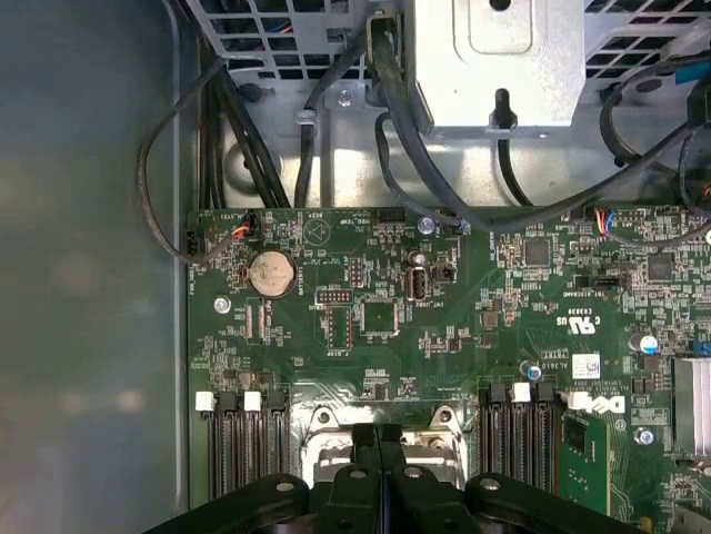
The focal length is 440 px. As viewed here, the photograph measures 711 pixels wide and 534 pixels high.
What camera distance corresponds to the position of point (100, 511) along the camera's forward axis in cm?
13.7

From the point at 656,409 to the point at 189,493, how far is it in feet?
0.723

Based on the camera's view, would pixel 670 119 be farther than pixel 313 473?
Yes

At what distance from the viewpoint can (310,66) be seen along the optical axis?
19.8 centimetres

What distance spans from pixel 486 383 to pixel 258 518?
0.135m

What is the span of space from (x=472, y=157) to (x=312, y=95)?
0.276ft

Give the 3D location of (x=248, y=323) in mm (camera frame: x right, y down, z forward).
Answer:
(-48, 24, 203)

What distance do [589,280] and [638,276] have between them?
0.089 ft

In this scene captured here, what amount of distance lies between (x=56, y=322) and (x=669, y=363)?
0.806 ft

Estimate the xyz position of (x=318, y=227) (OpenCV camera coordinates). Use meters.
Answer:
(-0.016, -0.021, 0.205)

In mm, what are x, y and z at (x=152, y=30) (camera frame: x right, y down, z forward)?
(-80, -97, 175)

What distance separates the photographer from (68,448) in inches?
4.78

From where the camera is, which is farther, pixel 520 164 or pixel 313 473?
pixel 520 164

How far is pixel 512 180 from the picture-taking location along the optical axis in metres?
0.208

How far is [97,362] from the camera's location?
136 mm

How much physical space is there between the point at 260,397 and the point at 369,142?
5.14 inches

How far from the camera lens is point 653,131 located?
22.0cm

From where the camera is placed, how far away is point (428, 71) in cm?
12.3

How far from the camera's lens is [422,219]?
7.99 inches

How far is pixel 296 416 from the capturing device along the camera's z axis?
203 millimetres
